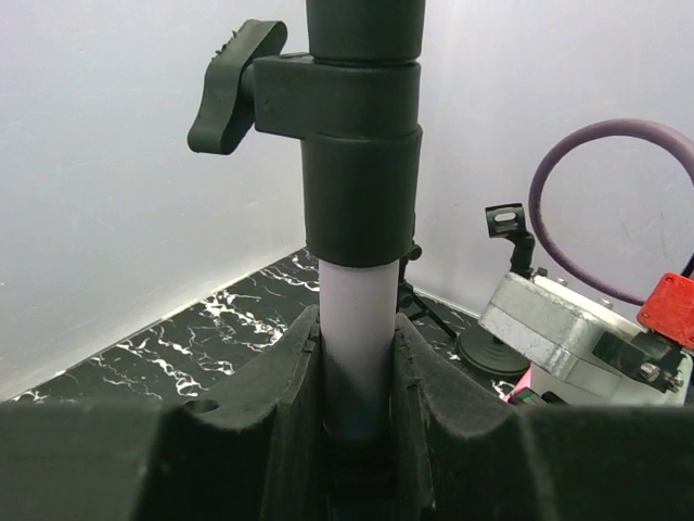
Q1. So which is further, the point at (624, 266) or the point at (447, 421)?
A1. the point at (624, 266)

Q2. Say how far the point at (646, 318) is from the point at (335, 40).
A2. 12.3 centimetres

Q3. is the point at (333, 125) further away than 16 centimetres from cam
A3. no

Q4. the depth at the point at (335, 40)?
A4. 8.6 centimetres

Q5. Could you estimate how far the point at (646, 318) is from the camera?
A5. 13.9 centimetres

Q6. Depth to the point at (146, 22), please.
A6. 56.7 centimetres

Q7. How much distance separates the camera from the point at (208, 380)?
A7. 59.3 centimetres

